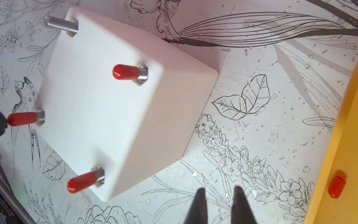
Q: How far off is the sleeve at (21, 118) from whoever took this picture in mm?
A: 207 millimeters
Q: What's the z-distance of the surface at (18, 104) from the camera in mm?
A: 442 millimeters
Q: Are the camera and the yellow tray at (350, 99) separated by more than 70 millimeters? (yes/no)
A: yes
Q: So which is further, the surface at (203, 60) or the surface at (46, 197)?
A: the surface at (46, 197)
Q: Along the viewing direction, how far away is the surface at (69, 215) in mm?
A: 388 millimeters
